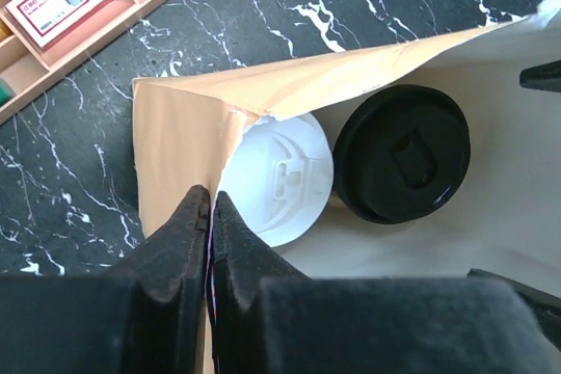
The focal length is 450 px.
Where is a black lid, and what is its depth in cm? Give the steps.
Position in the image: (403, 139)
Edges: (399, 85), (404, 221)
Apparent span = √((404 − 399)² + (221 − 85)²) = 136 px
Physical span ≈ 7.7 cm
Depth = focal length × physical span ÷ apparent span = 450 × 7.7 ÷ 136 = 25.5 cm
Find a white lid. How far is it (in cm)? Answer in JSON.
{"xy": [277, 176], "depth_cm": 20.5}
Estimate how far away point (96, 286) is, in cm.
3.3
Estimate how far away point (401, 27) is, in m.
0.416
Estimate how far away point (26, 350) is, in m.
0.030
